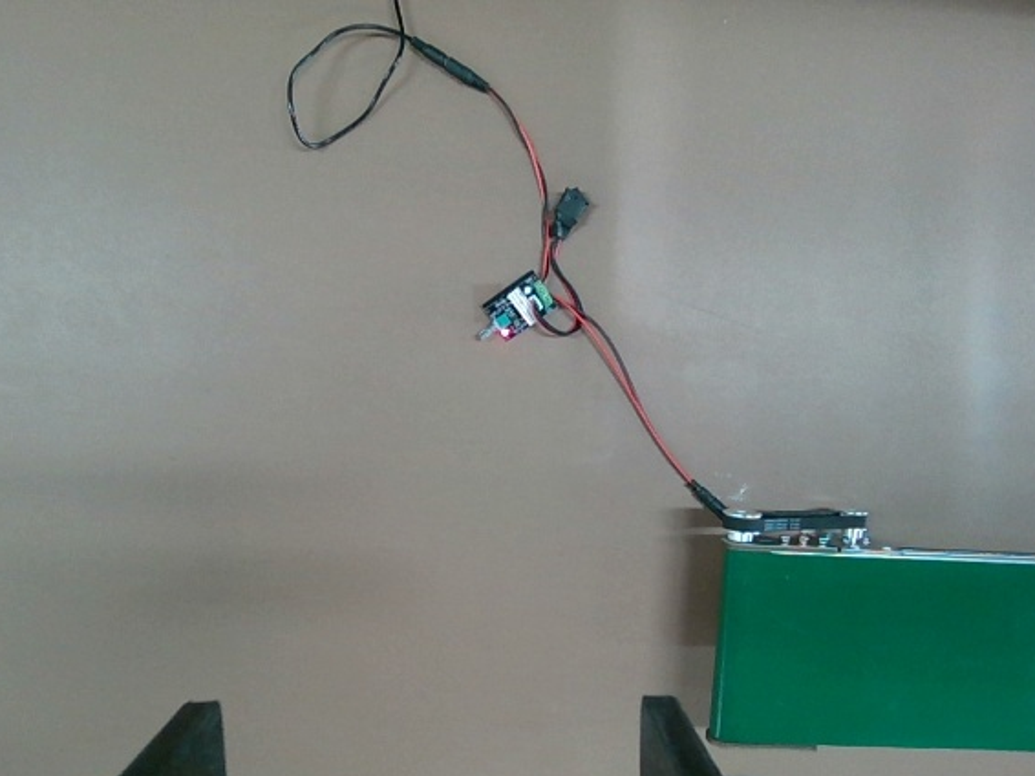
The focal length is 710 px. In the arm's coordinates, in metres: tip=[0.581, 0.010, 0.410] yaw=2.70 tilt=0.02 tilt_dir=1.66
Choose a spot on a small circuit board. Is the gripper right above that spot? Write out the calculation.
Small circuit board: pixel (514, 310)
Where the gripper would land: (463, 468)
Gap right in the image ≈ 0.043 m
Gap up in the image ≈ 0.126 m
Image right, in the arm's axes = (cos(yaw), sin(yaw)) = (cos(2.70), sin(2.70)) = (-0.904, 0.427)
Image up, in the arm's axes = (-sin(yaw), cos(yaw)) = (-0.427, -0.904)
Move = gap right × image right + gap up × image up = 0.043 × (-0.904, 0.427) + 0.126 × (-0.427, -0.904) = (-0.093, -0.096) m
New position = tip + move = (0.581, 0.010) + (-0.093, -0.096) = (0.488, -0.086) m
Length of the move = √((-0.093)² + (-0.096)²) = 0.134 m
Lined up (within 0.02 m)? 0.134 ≥ 0.02, so no
